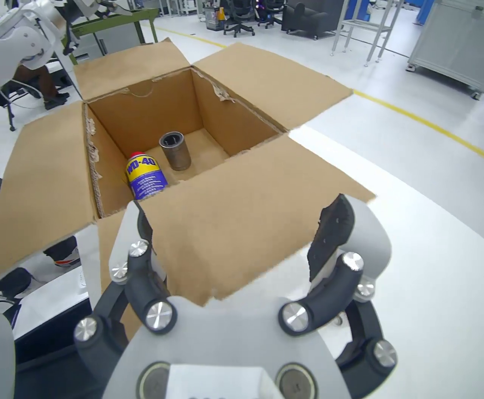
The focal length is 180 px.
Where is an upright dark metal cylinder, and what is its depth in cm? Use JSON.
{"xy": [175, 150], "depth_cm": 36.9}
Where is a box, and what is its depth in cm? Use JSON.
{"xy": [152, 109], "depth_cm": 40.5}
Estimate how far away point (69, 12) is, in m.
0.32
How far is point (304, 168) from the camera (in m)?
0.19
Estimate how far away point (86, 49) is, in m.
1.42
